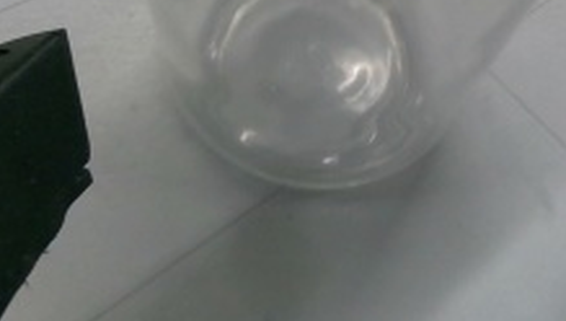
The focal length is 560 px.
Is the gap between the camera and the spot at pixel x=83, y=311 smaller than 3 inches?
no
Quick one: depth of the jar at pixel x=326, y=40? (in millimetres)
~171 millimetres
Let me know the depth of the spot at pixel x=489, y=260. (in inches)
~5.7 inches
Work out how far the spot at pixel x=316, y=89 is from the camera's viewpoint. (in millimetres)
~164 millimetres
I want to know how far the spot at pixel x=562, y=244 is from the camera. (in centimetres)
~14.8 centimetres
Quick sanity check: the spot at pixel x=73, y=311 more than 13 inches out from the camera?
no
